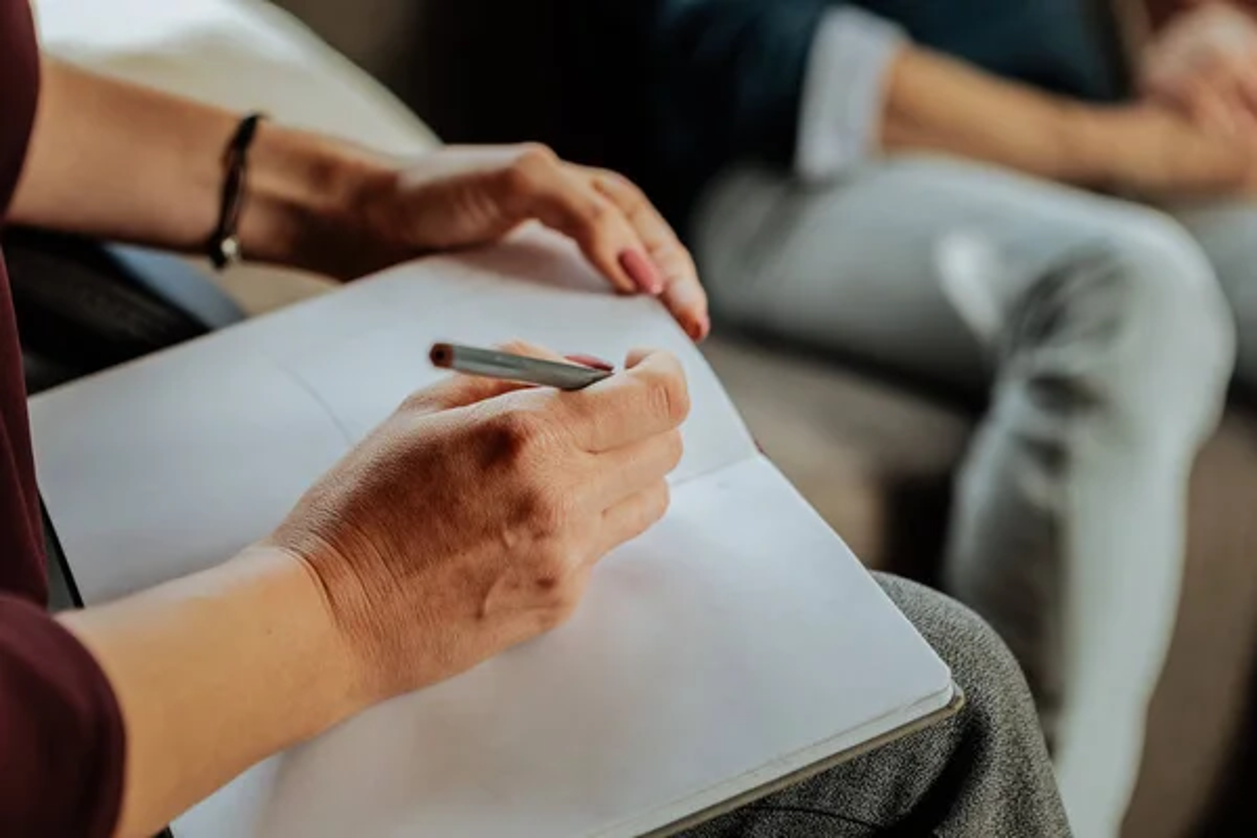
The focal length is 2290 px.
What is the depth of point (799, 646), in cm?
67.6
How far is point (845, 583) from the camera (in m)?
0.693
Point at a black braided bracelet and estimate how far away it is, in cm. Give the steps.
Position in the image: (233, 193)
Endpoints: (218, 269), (250, 114)
Size in pixels = √((250 - 218)² + (269 - 114)²) = 158 px
True size ≈ 5.9 cm
Distance from the camera = focal length · true size / size in pixels = 2290 · 5.9 / 158 = 85.5 cm
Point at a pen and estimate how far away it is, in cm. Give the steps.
Position in the image: (514, 367)
Endpoints: (430, 355), (608, 376)
Size in pixels = √((608 - 430)² + (376 - 355)²) = 179 px
True size ≈ 5.2 cm
Distance from the camera = focal length · true size / size in pixels = 2290 · 5.2 / 179 = 66.5 cm
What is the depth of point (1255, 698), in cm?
113.9
